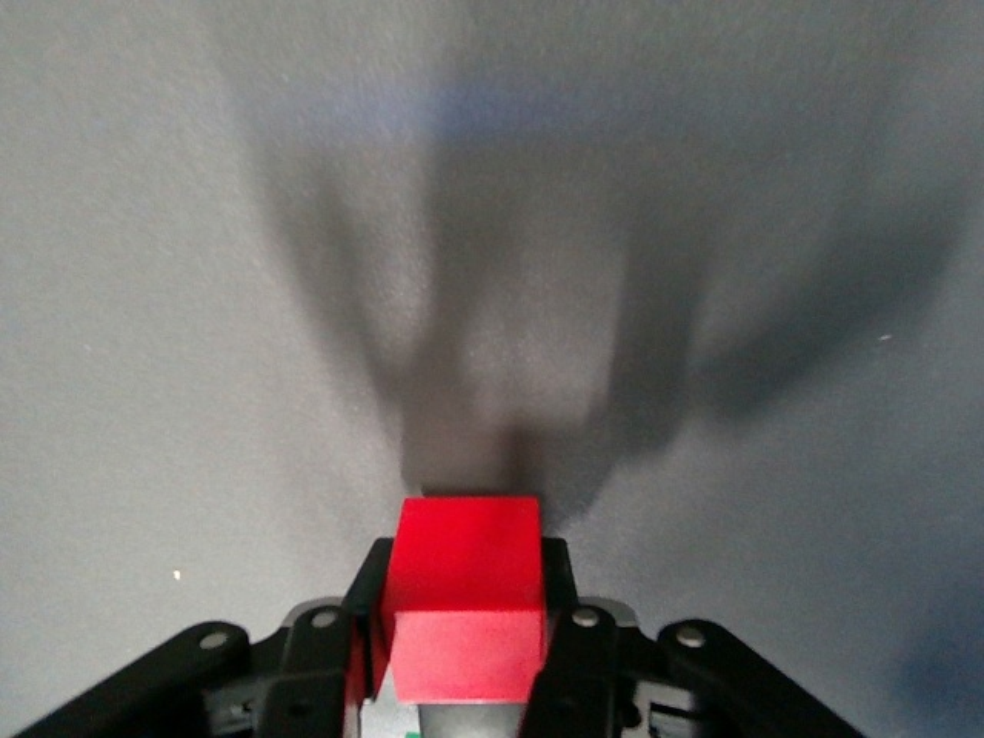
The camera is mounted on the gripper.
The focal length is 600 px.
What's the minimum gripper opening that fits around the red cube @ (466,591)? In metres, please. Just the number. 0.035
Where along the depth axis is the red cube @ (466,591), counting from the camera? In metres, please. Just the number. 0.127
